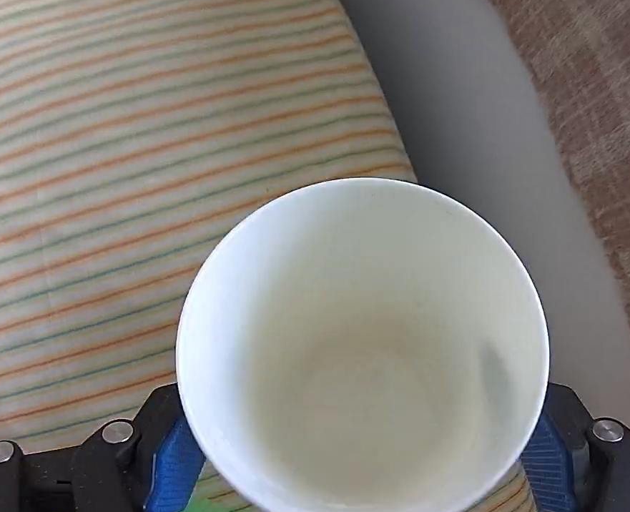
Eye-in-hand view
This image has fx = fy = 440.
Q1. Estimate the camera's range to the point at [567, 271]. Give it in millimeters.
A1. 191 millimeters

Q2. Is the camera more than 100 millimeters away from the point at [244, 25]?
A2. yes

Q3. is the point at [432, 44] nearer to camera compared to the point at [626, 233]
A3. no

